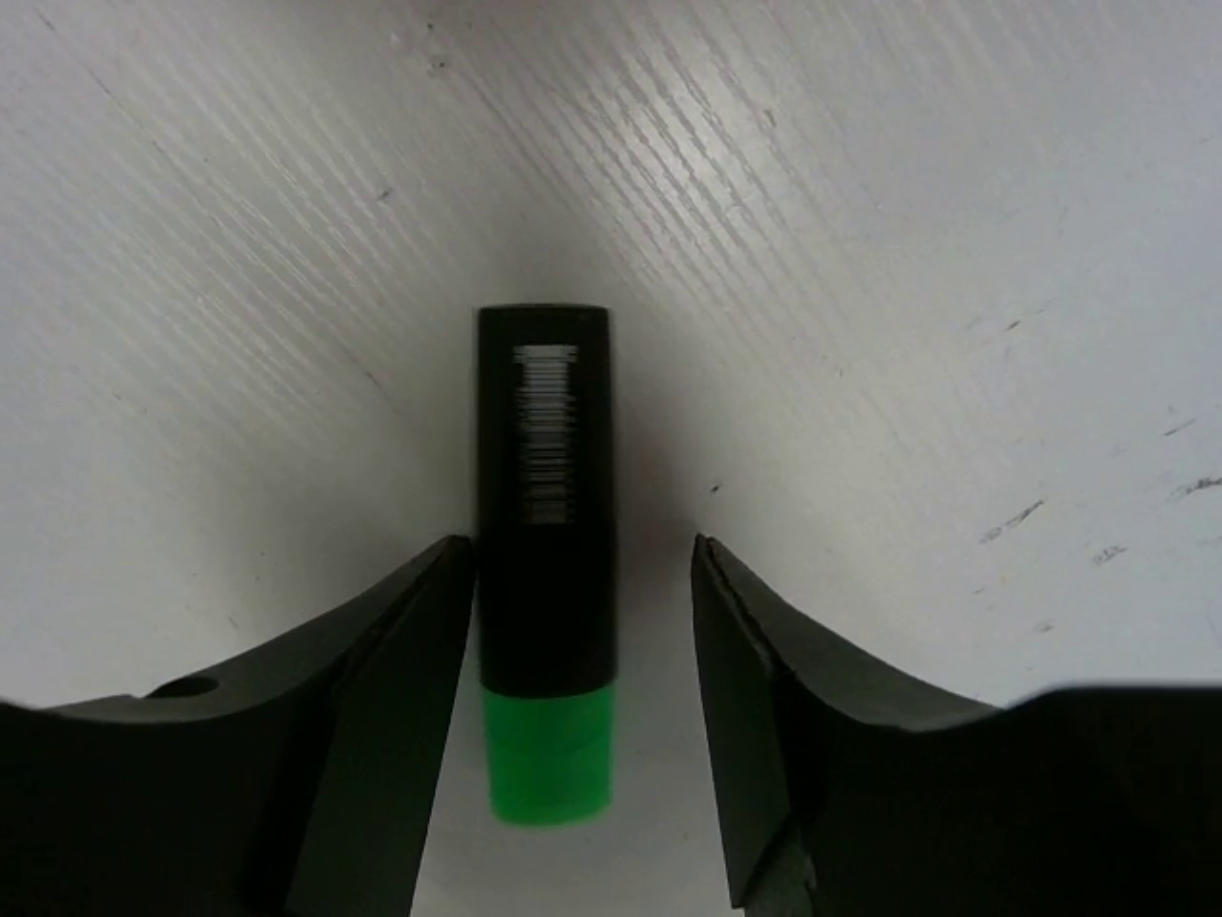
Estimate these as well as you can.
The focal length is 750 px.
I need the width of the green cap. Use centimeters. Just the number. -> 2.5
